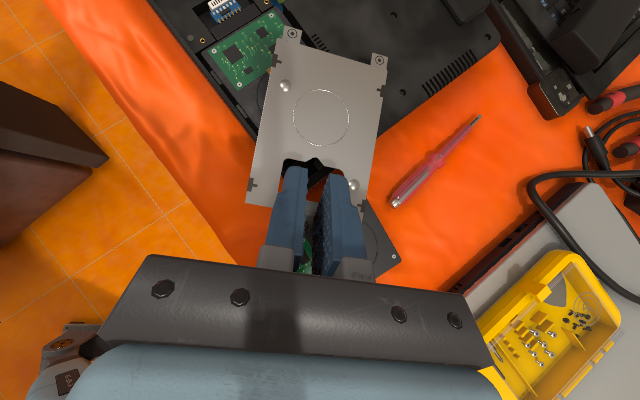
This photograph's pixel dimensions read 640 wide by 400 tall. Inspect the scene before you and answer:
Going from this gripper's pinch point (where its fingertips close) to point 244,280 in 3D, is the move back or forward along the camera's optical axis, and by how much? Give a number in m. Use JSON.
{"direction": "back", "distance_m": 0.070}

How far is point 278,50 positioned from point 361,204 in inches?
4.18

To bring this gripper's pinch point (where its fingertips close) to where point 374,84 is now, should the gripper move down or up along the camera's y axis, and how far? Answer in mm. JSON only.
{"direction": "up", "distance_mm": 73}

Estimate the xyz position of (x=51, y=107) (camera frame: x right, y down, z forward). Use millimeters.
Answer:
(-916, -316, 794)

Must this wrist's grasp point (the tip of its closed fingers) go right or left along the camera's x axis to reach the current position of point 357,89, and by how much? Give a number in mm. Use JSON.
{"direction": "right", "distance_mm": 29}

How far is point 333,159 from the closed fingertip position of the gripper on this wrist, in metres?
0.030

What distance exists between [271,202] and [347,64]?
0.099m

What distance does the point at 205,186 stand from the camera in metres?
0.191

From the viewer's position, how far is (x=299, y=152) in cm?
14.1

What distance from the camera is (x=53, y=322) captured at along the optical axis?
819mm

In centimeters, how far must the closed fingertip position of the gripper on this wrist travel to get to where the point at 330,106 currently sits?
5.9

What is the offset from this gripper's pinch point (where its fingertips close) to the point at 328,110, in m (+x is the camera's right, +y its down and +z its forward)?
(0.010, -0.054, 0.013)

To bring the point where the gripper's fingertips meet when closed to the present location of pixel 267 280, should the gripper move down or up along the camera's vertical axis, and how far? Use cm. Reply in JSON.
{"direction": "down", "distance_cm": 2.4}

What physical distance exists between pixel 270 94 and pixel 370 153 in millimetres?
71

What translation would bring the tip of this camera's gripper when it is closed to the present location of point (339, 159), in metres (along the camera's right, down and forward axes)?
(0.017, -0.023, 0.014)

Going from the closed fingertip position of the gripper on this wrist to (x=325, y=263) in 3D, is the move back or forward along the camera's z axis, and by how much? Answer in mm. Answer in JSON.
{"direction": "back", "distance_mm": 40}

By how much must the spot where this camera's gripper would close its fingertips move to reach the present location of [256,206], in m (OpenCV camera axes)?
(-0.048, 0.007, 0.065)

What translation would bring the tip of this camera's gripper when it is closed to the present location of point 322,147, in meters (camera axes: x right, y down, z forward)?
(0.007, -0.031, 0.012)

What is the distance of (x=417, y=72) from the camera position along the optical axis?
7.46 inches

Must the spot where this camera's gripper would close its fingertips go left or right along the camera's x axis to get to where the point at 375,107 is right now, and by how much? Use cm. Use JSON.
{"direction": "right", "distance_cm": 4.1}
